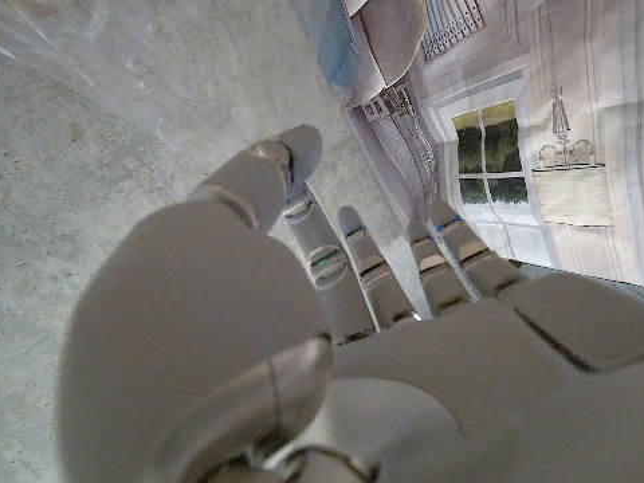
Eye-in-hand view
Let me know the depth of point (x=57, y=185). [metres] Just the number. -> 0.702
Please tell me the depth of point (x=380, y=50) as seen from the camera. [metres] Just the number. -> 0.698
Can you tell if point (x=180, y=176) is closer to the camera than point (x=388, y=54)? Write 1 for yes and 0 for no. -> 0
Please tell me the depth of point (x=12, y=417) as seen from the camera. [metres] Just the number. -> 0.704
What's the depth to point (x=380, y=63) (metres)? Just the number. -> 0.720
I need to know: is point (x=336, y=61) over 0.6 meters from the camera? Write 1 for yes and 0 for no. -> 1
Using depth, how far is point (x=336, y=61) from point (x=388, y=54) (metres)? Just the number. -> 0.183
